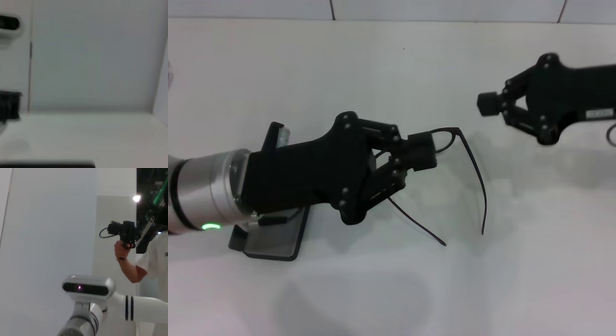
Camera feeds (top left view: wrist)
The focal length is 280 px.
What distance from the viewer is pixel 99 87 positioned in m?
0.89

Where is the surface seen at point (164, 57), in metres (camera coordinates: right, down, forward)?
(0.244, -0.082, 0.892)

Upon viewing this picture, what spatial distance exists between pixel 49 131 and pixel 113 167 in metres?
0.21

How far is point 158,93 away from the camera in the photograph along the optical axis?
0.91m

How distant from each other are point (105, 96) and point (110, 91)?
0.073 ft

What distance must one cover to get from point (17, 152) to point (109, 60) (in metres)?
0.39

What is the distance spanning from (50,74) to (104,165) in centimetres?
32.8

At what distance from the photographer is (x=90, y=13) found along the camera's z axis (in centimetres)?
80.2

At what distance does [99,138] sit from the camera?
0.75 meters

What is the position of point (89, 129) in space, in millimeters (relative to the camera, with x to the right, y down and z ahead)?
(16, 128, 797)

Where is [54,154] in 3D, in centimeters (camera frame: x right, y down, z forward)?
(-7.0, 16.8, 66.3)

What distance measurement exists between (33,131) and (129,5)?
0.45 m

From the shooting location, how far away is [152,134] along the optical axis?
809mm

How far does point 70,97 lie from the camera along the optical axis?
34.74 inches

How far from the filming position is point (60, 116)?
855 mm

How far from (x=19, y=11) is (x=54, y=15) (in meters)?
0.10

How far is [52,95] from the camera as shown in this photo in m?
0.87

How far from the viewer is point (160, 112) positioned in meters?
0.90
